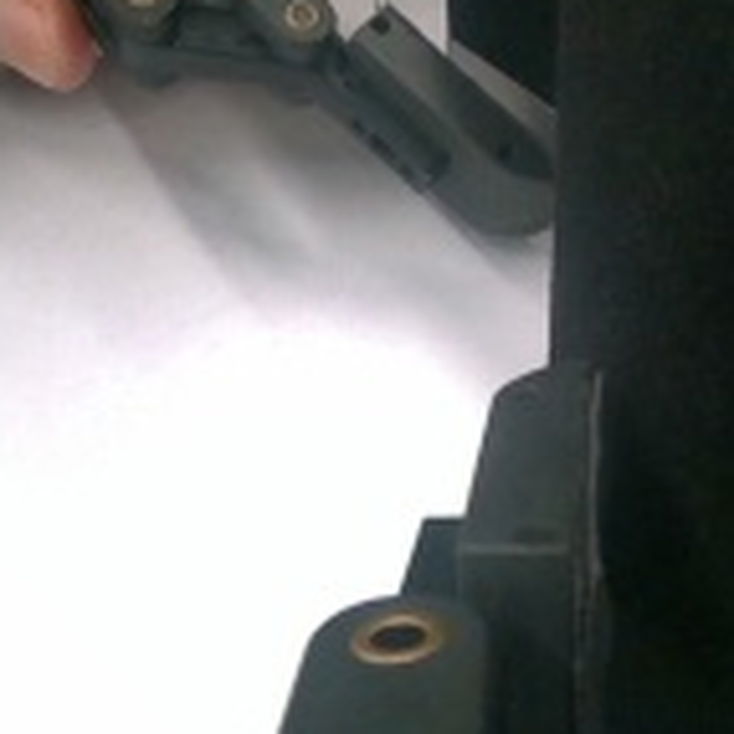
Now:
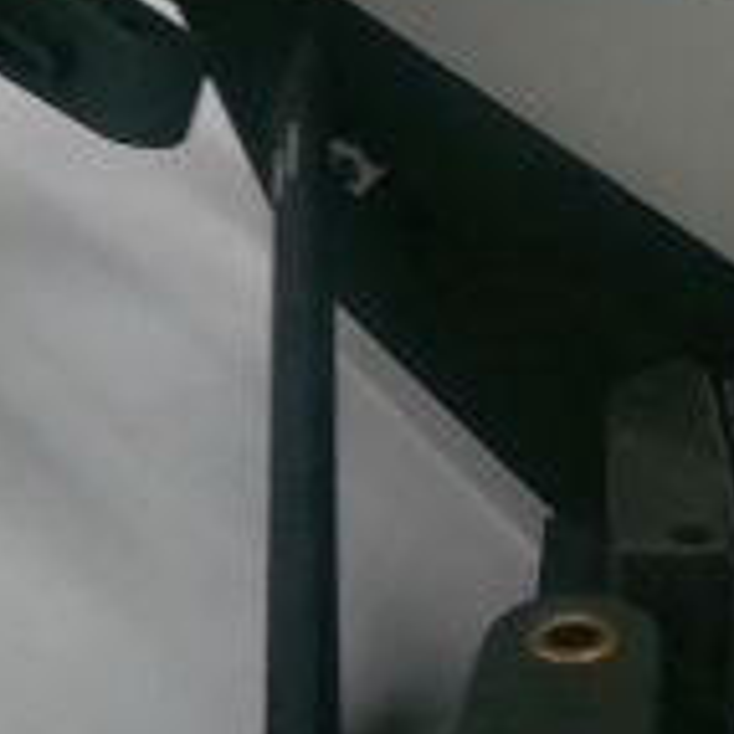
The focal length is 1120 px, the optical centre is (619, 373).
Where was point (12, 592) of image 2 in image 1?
[474, 286]
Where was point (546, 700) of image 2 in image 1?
on the gripper
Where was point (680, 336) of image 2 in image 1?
moved
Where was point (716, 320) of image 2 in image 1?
moved
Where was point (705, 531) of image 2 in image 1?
on the gripper
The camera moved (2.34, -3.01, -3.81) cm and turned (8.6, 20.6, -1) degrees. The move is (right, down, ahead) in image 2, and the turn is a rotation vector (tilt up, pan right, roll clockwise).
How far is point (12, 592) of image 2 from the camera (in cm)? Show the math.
In image 1: (474, 286)
Lens distortion: small
Without the rotation = (474, 286) rotated by (-8.6, -20.6, 1) degrees = (24, 449)
Disparity in y = 449 - 592 = -143 px
Pixels from centre = 449 - 373 = 76 px
Depth = (focal length × move down - pixels from centre × move ahead) / disparity = (1120 × (-3.01) - 76 × (-3.81)) / (-143) = (-3371.2 - (-289.56)) / (-143) = -3081.64 / (-143) = 21.5 cm
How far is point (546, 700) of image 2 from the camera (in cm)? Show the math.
In image 1: it moves with the camera, so can't triangulate
Depth by eye ≈ 6.3 cm
